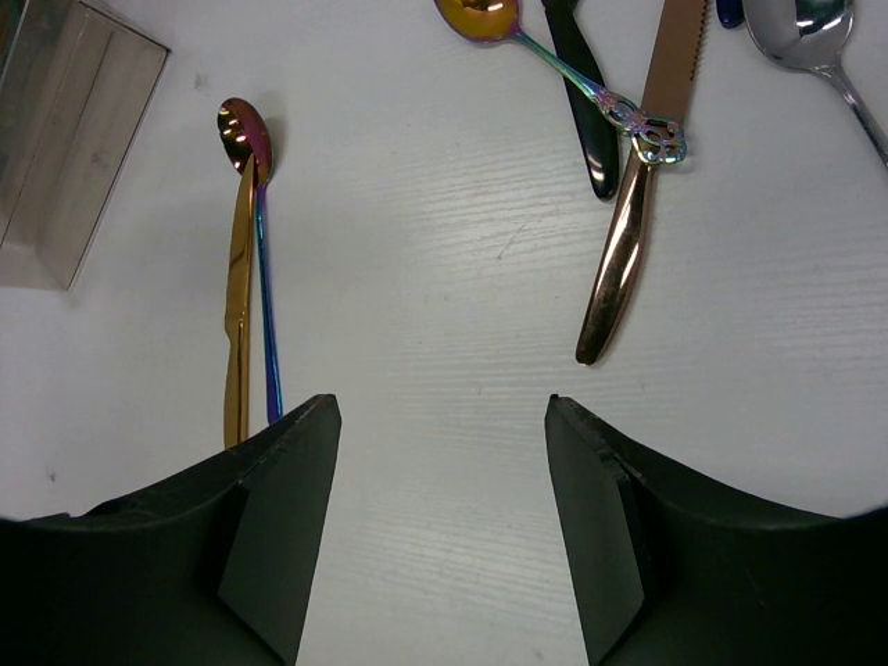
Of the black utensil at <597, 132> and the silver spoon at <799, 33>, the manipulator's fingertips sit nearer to the black utensil.
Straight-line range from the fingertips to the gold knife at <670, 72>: 18.8 cm.
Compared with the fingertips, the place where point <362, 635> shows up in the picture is lower.
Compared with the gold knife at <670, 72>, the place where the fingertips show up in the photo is lower.
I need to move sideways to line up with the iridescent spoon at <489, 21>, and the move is 2.3 cm right.
